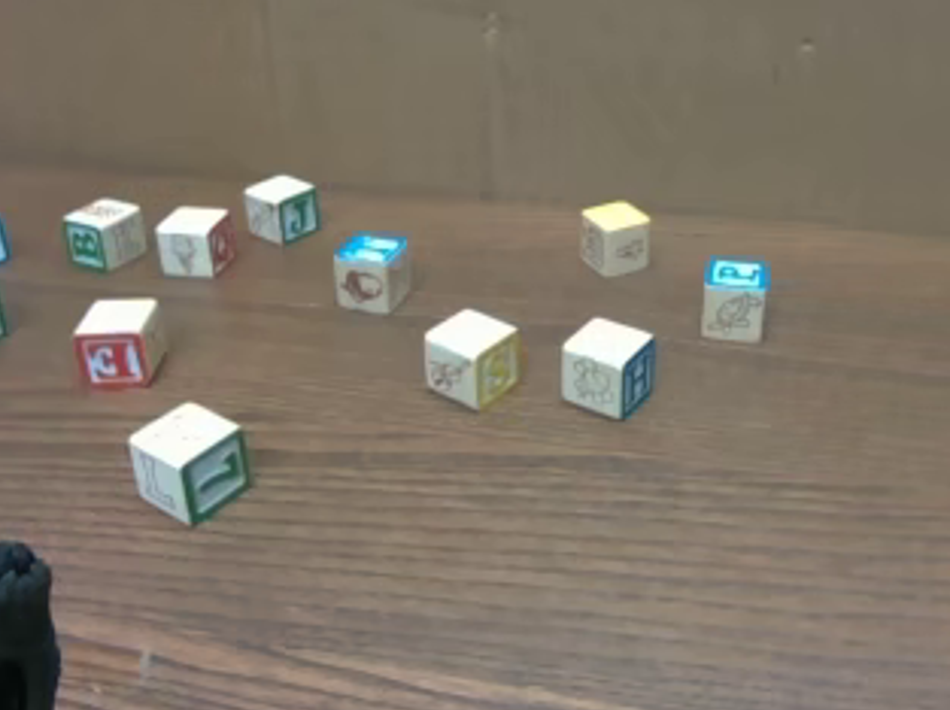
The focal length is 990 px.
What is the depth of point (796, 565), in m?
0.353
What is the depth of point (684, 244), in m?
0.597
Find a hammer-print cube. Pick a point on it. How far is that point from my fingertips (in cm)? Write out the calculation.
Where the fingertips would meet: at (566, 600), depth: about 9.5 cm
Hammer-print cube: at (122, 332), depth: about 44.2 cm
Ahead = object depth - fingertip depth = 44.2 - 9.5 = 34.7 cm
Right of the fingertips: about -20.0 cm
Down from the fingertips: about 0.7 cm
Distance = sqrt(ahead^2 + right^2 + down^2) = sqrt(34.7^2 + (-20.0)^2 + 0.7^2) = 40.1 cm
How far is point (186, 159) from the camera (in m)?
0.698
